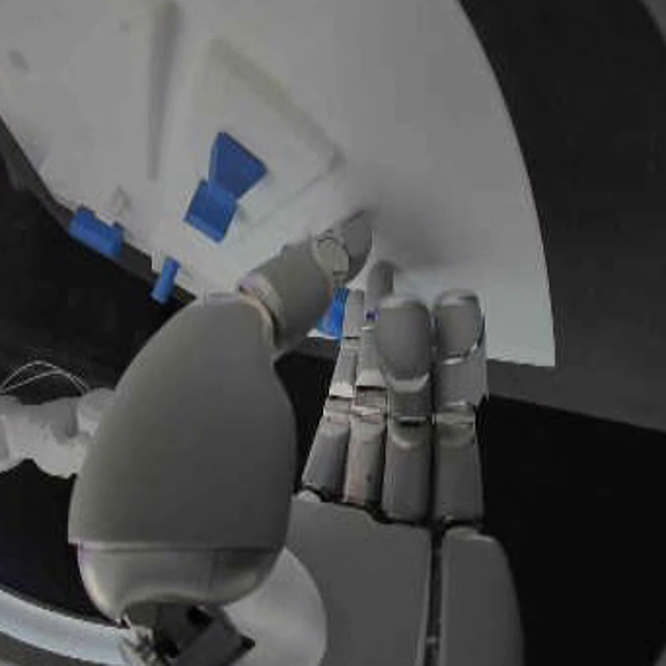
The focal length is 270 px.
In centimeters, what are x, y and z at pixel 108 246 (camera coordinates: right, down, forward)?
(-24.0, -8.0, 21.4)

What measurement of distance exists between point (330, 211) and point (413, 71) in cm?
6.8

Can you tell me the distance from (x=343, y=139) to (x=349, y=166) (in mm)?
11

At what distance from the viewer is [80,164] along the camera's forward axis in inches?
4.48

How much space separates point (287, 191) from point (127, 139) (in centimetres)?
8.5

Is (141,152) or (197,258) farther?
(197,258)

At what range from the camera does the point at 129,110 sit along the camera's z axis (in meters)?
0.073

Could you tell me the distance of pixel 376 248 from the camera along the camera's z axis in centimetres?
13.1

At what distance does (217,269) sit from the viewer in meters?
0.225

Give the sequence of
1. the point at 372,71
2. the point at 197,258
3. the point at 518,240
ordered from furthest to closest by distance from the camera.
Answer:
the point at 197,258 → the point at 518,240 → the point at 372,71

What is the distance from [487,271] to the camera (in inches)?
4.42

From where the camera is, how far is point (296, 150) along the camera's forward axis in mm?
81

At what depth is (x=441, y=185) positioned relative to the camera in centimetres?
8.5

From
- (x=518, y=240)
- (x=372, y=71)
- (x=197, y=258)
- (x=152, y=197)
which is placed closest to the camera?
(x=372, y=71)

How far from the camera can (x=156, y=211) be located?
0.167 m

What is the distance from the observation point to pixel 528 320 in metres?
0.128

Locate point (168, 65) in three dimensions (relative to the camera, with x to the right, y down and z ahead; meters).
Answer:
(-0.053, -0.076, 0.062)

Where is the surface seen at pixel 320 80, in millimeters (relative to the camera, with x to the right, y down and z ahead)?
(-2, -59, 65)

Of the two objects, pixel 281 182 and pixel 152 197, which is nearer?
pixel 281 182

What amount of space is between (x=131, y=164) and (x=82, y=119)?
0.117 feet

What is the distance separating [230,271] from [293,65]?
7.11 inches

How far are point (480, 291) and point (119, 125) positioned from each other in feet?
0.613
